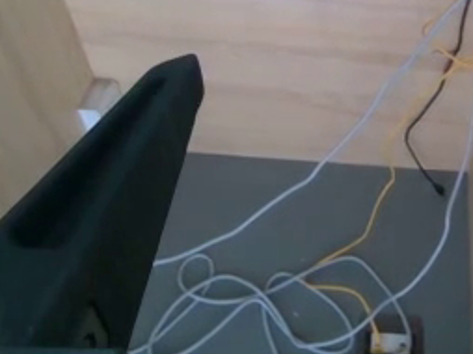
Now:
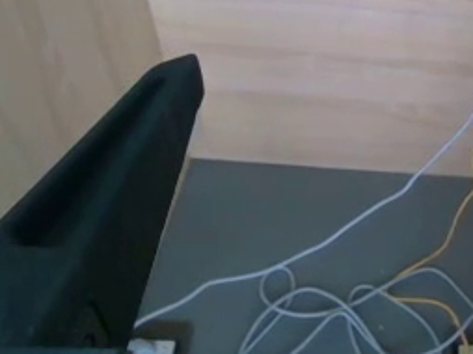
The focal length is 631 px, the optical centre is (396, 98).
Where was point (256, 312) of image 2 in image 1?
[171, 298]
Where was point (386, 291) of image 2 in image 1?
[303, 279]
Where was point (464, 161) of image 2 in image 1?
[391, 151]
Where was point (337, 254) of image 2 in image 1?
[259, 242]
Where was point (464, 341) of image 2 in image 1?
[374, 328]
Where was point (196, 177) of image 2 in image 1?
hidden
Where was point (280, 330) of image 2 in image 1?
[193, 317]
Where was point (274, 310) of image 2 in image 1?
[190, 296]
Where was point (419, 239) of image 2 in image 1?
[342, 228]
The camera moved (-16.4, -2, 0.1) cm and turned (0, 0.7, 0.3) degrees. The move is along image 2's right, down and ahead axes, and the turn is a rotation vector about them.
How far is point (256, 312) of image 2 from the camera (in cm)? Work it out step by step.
Same point in image 1: (171, 298)
Lens distortion: small
With the camera's turn undone = (171, 298) rotated by (0, -0.7, -0.3) degrees = (163, 300)
Shift in x = 163 - 256 = -93 px
Pixels from centre = 163 - 396 = -233 px
Depth = (focal length × move right - pixels from centre × move ahead) / shift = (631 × (-16.4) - (-233) × 0.1) / (-93) = (-10348.4 - (-23.3)) / (-93) = -10325.1 / (-93) = 111.0 cm
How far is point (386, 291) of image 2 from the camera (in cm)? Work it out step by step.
Same point in image 1: (303, 279)
Lens distortion: small
With the camera's turn undone = (303, 279) rotated by (0, -0.7, -0.3) degrees = (296, 280)
Shift in x = 296 - 386 = -90 px
Pixels from centre = 296 - 396 = -100 px
Depth = (focal length × move right - pixels from centre × move ahead) / shift = (631 × (-16.4) - (-100) × 0.1) / (-90) = (-10348.4 - (-10)) / (-90) = -10338.4 / (-90) = 114.9 cm
